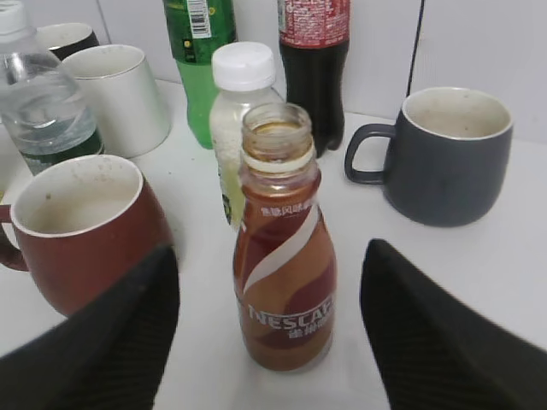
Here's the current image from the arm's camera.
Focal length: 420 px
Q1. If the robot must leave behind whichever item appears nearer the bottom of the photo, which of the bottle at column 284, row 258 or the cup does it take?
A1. the cup

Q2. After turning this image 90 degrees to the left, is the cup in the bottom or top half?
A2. top

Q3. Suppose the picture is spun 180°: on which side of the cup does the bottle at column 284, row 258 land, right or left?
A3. right

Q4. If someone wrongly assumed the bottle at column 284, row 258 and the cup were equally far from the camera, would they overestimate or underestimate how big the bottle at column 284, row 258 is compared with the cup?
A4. overestimate

